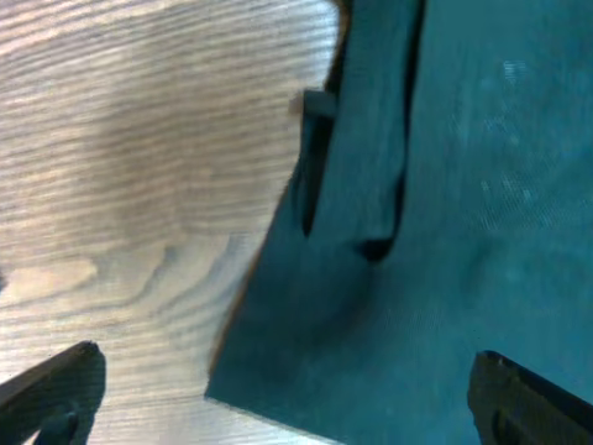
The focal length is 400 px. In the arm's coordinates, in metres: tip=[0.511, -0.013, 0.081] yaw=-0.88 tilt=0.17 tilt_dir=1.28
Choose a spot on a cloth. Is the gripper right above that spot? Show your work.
Cloth: pixel (476, 234)
Where the gripper would land: (304, 245)
Offset right in the image: about 0.068 m
Offset up in the image: about 0.009 m
Image right, in the arm's axes = (cos(yaw), sin(yaw)) = (cos(-0.88), sin(-0.88)) = (0.637, -0.771)
Image up, in the arm's axes = (-sin(yaw), cos(yaw)) = (0.771, 0.637)
Move = offset right * image right + offset up * image up = 0.068 * (0.637, -0.771) + 0.009 * (0.771, 0.637) = (0.050, -0.047) m
Goal = tip + move = (0.511, -0.013) + (0.050, -0.047) = (0.561, -0.060) m
Distance to move = sqrt(0.050^2 + (-0.047)^2) = 0.069 m
Lined up (within 0.02 m)? 0.069 >= 0.02, so no
